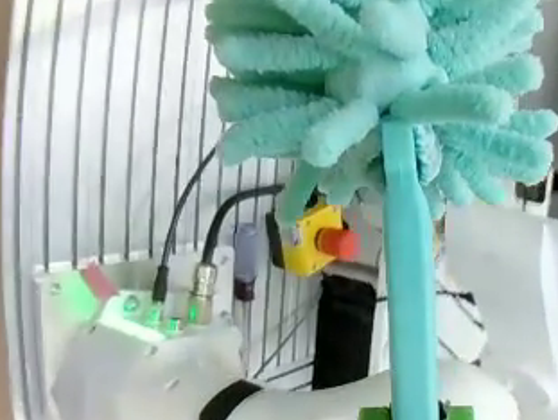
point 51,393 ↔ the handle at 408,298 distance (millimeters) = 542
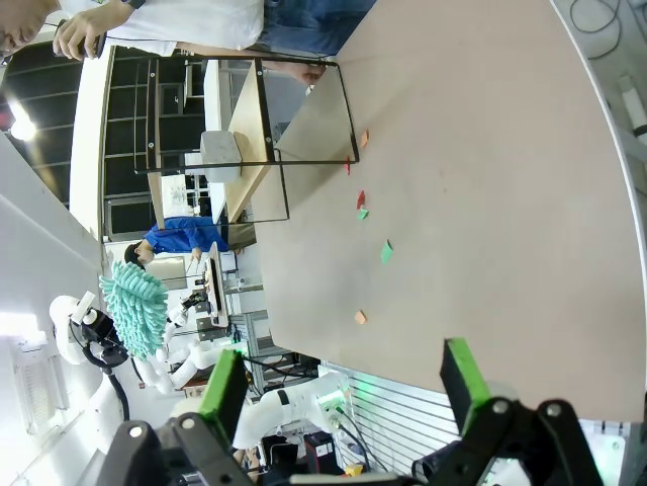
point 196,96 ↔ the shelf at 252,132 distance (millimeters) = 4598
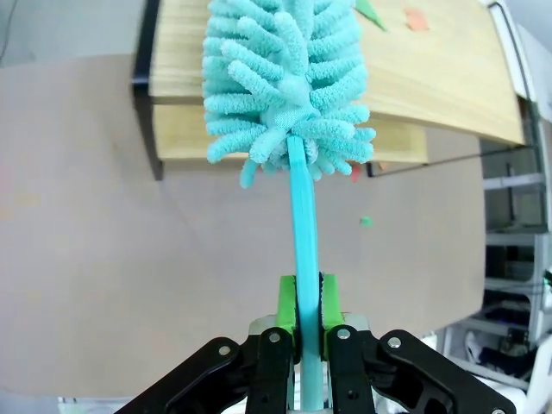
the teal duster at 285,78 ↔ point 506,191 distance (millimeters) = 3074
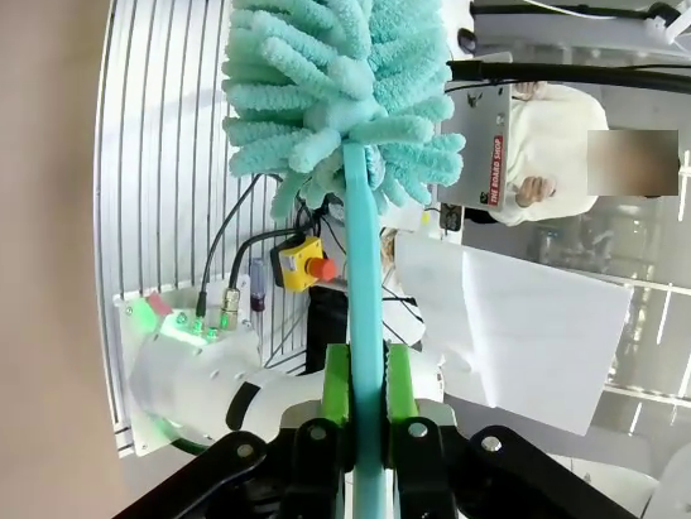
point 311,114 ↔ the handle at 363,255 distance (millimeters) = 42
